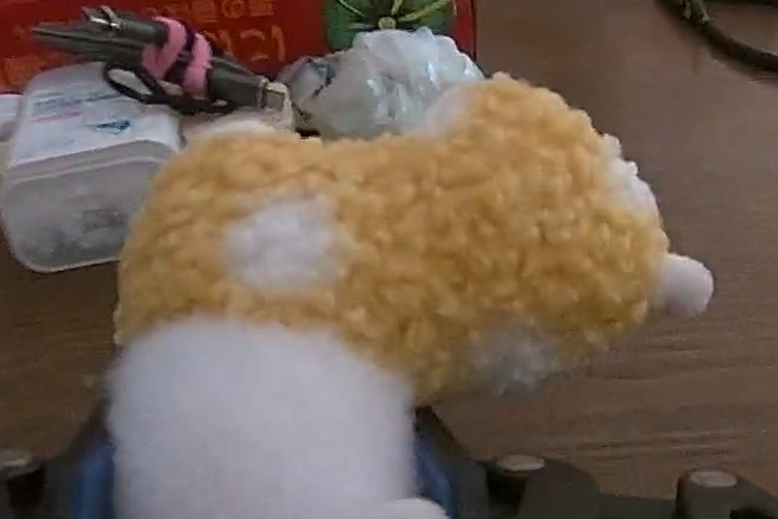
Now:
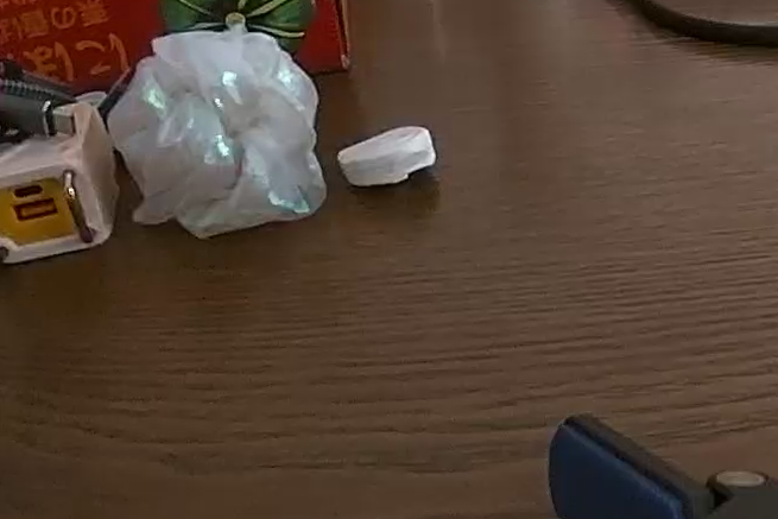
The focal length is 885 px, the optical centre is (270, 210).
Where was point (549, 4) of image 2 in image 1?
[619, 27]
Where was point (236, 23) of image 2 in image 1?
[386, 26]
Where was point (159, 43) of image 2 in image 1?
[365, 37]
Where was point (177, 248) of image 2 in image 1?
hidden
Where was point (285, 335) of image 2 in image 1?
hidden
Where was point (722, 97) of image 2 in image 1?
out of view
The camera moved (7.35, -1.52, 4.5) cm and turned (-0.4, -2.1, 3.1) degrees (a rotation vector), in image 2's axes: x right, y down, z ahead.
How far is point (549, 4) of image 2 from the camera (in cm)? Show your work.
Match in image 1: (619, 27)
Lens distortion: too large to triangulate
Depth by eye: about 36.5 cm
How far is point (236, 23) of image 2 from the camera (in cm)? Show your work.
Match in image 1: (386, 26)
Lens distortion: small
With the camera's turn undone = (386, 26) rotated by (0.4, 2.1, -3.1) degrees = (409, 12)
Shift in x = 409 - 236 = 173 px
Pixels from centre = 409 - 270 = 139 px
Depth = (focal length * move right - pixels from centre * move ahead) / shift = (885 * 7.35 - 139 * 4.5) / 173 = (6504.75 - 625.5) / 173 = 5879.25 / 173 = 34.0 cm
